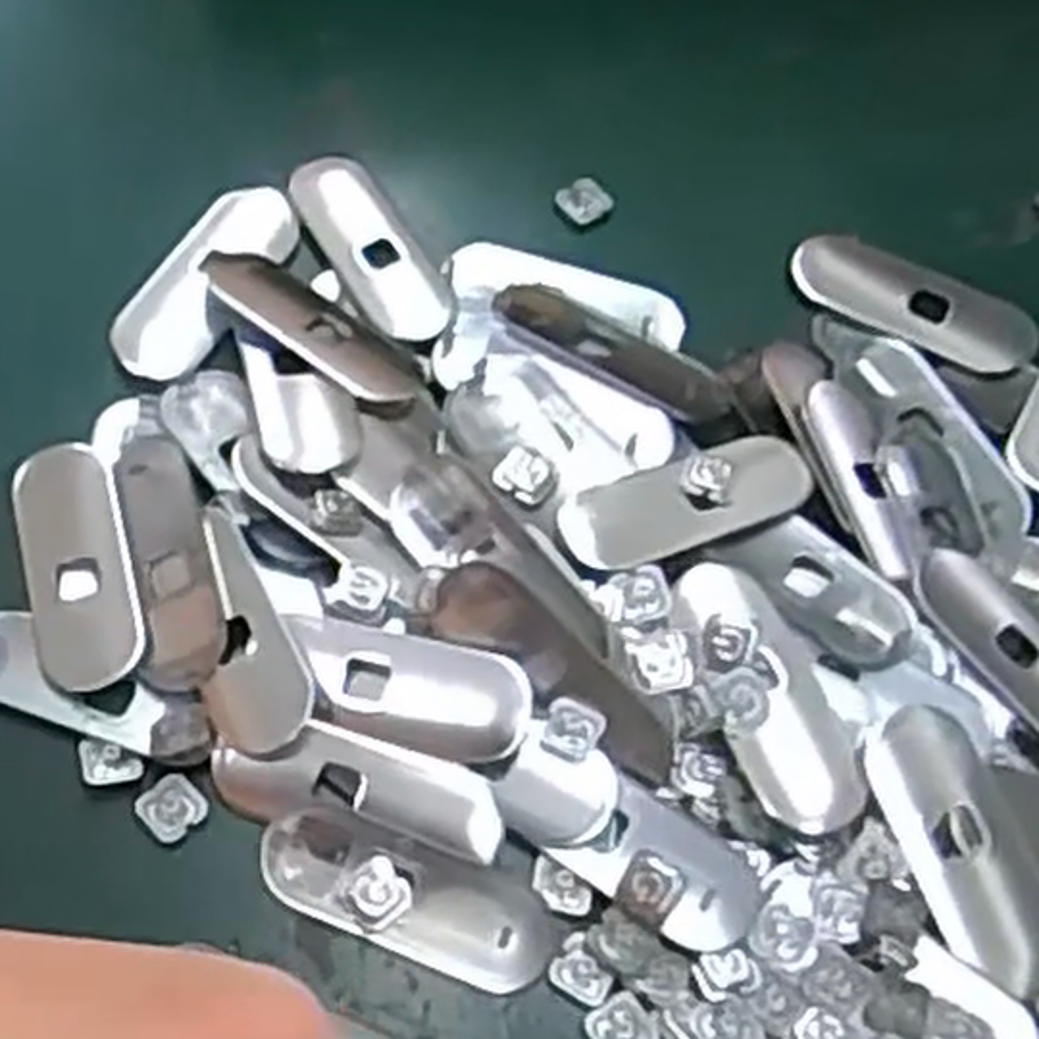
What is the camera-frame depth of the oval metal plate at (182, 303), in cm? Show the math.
Edge pixels: (280, 191), (128, 374)
Physical size across the view ≈ 4.8 cm
Apparent size = √((280 - 128)² + (374 - 191)²) = 238 px
Focal length ≈ 1440 px
Depth = focal length · physical size / apparent size = 1440 · 4.8 / 238 = 29.0 cm
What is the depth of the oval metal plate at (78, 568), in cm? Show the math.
Edge pixels: (52, 446), (98, 692)
Physical size across the view ≈ 4.5 cm
Apparent size = √((98 - 52)² + (692 - 446)²) = 250 px
Depth = focal length · physical size / apparent size = 1440 · 4.5 / 250 = 25.9 cm
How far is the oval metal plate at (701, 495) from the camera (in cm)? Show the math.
Edge pixels: (564, 547), (806, 463)
Physical size across the view ≈ 4.7 cm
Apparent size = √((806 - 564)² + (547 - 463)²) = 256 px
Depth = focal length · physical size / apparent size = 1440 · 4.7 / 256 = 26.4 cm
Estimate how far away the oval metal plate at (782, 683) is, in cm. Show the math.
Edge pixels: (695, 566), (841, 831)
Physical size across the view ≈ 5.2 cm
Apparent size = √((841 - 695)² + (831 - 566)²) = 303 px
Depth = focal length · physical size / apparent size = 1440 · 5.2 / 303 = 24.7 cm
